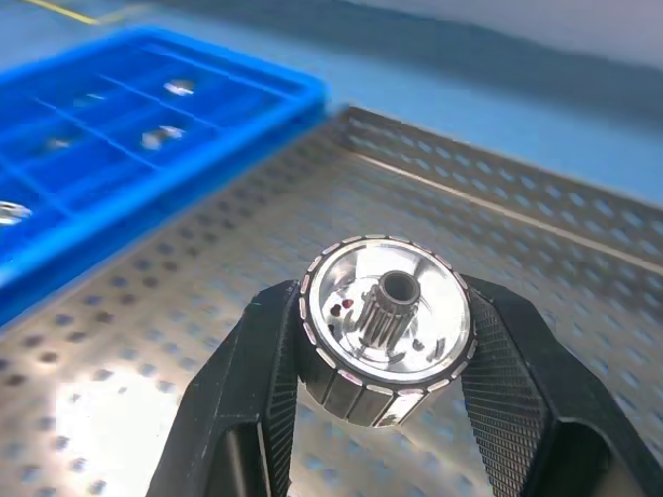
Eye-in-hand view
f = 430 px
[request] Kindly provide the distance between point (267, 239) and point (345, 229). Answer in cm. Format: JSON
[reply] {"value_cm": 5.6}
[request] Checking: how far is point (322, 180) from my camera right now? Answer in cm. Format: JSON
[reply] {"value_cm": 34.2}
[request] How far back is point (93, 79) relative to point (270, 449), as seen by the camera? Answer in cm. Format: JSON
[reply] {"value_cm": 35.0}
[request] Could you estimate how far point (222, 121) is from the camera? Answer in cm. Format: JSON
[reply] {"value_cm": 33.4}
